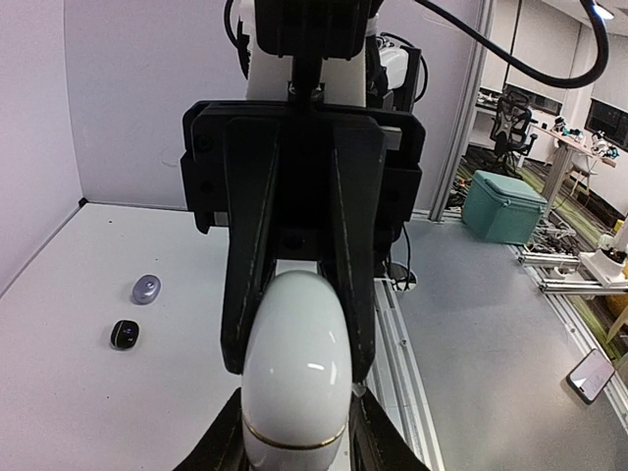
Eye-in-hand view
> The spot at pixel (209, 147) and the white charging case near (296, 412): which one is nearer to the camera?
the white charging case near (296, 412)
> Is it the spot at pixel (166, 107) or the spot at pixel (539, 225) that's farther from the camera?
the spot at pixel (539, 225)
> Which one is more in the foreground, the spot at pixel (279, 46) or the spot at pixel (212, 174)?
the spot at pixel (279, 46)
